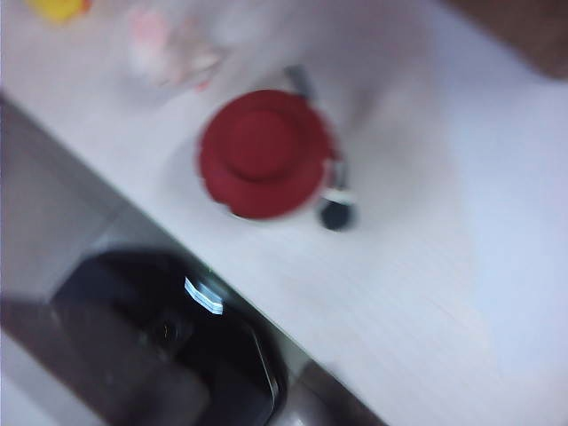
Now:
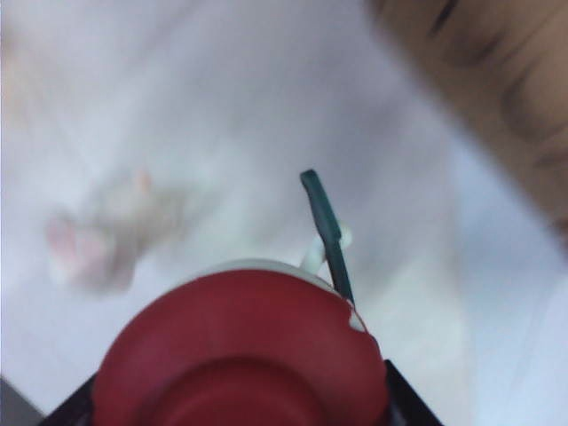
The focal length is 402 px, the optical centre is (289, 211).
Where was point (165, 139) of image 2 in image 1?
[207, 14]
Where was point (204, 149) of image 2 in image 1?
[235, 18]
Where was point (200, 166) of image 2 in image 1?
[232, 30]
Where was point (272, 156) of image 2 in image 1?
[285, 18]
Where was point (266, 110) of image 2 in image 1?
out of view
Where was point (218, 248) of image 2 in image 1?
[248, 86]
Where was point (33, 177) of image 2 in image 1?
[119, 47]
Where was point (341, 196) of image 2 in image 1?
[339, 43]
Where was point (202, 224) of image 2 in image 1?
[235, 70]
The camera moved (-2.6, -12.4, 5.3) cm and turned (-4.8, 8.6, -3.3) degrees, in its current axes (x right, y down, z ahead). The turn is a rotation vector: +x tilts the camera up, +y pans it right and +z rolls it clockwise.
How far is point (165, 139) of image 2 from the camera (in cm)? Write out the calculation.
In image 1: (207, 14)
Lens distortion: small
With the camera's turn undone = (207, 14) rotated by (4.8, -8.6, 3.3) degrees = (150, -46)
Shift in y = -46 - 139 = -185 px
Pixels from centre = -46 - 211 = -257 px
Depth = (focal length × move down - pixels from centre × move ahead) / shift = (402 × (-12.4) - (-257) × 5.3) / (-185) = (-4984.8 - (-1362.1)) / (-185) = -3622.7 / (-185) = 19.6 cm
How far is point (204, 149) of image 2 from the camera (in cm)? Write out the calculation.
In image 1: (235, 18)
Lens distortion: small
With the camera's turn undone = (235, 18) rotated by (4.8, -8.6, 3.3) degrees = (181, -37)
Shift in y = -37 - 149 = -186 px
Pixels from centre = -37 - 211 = -248 px
Depth = (focal length × move down - pixels from centre × move ahead) / shift = (402 × (-12.4) - (-248) × 5.3) / (-186) = (-4984.8 - (-1314.4)) / (-186) = -3670.4 / (-186) = 19.7 cm
